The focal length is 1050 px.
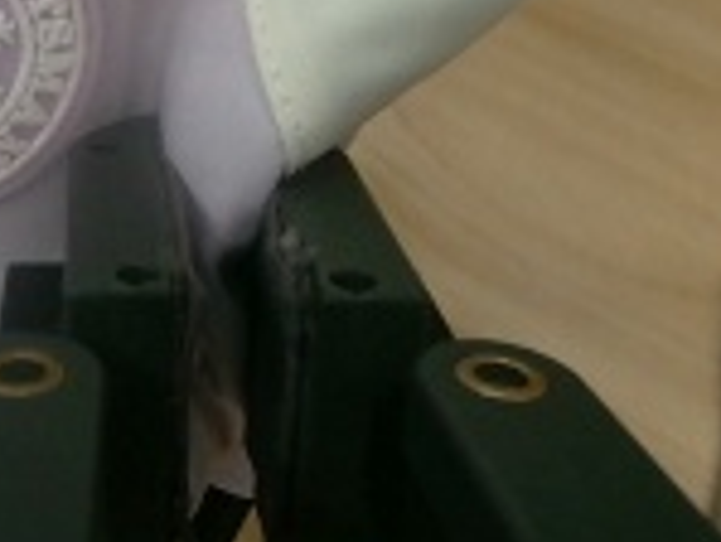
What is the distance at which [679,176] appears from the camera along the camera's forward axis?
10.83 inches

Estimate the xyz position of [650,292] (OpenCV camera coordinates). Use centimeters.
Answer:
(6.3, 0.4, 26.2)

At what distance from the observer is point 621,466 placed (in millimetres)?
69

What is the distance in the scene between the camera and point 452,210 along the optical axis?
0.878 ft

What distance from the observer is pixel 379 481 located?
3.29 inches

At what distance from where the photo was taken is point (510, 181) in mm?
272

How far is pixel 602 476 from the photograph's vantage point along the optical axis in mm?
68

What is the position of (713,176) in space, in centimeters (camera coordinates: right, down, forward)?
(8.1, -2.3, 27.6)

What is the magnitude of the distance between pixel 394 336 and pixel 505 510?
0.062 feet

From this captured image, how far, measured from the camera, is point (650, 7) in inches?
11.67

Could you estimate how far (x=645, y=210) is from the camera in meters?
0.271

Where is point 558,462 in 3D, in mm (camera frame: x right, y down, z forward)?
(11, 11, 69)

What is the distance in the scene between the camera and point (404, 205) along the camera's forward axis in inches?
10.52
